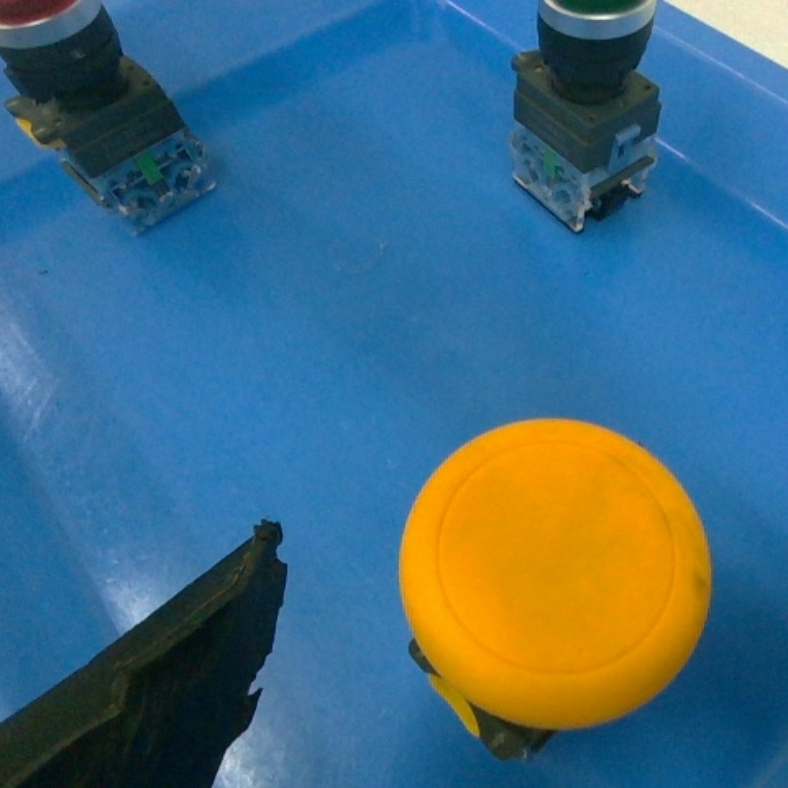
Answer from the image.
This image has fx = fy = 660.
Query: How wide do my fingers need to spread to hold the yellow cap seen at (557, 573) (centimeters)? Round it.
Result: 4 centimeters.
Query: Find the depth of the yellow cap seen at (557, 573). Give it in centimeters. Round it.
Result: 8 centimeters.
